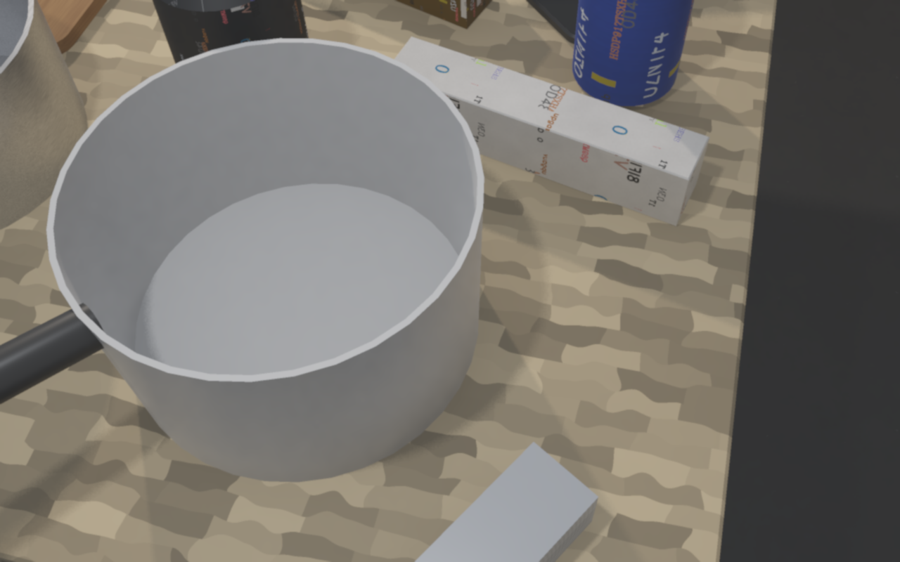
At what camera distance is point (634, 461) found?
0.483 meters

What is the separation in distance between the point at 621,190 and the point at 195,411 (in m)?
0.278

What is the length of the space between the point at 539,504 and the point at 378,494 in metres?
0.086

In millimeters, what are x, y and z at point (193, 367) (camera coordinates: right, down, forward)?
(-139, 47, 517)

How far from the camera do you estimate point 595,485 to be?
47.7 cm

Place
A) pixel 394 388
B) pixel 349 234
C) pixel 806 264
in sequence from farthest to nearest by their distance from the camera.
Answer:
pixel 806 264 > pixel 349 234 > pixel 394 388

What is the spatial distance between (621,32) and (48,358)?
0.361 m

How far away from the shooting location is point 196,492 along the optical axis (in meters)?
0.481

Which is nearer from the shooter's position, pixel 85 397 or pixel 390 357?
pixel 390 357

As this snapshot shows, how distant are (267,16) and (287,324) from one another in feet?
0.561

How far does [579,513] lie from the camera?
43.5 cm

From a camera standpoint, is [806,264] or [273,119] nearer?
[273,119]

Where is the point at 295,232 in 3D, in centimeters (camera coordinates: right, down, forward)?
(-9.1, -2.9, 56.5)

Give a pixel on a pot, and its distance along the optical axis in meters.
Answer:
[271, 256], 0.555 meters

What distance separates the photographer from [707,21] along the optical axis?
25.96 inches

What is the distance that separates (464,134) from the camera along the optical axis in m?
0.458

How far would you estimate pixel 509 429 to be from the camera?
495 millimetres

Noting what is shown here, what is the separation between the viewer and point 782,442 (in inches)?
54.94
